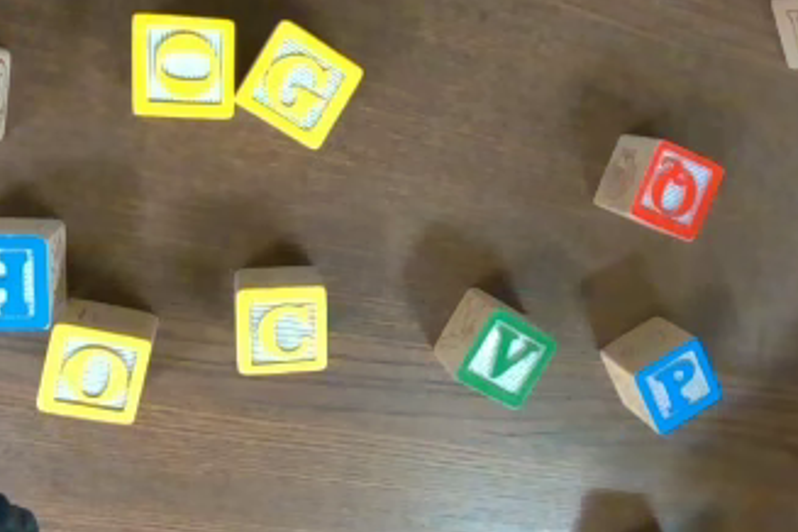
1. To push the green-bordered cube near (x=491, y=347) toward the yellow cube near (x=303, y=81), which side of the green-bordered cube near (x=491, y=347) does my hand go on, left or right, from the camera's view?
Right
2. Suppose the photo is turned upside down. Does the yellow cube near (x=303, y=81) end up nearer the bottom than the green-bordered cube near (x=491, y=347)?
Yes
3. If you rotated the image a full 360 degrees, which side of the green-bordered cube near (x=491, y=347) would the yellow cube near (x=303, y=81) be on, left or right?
Left
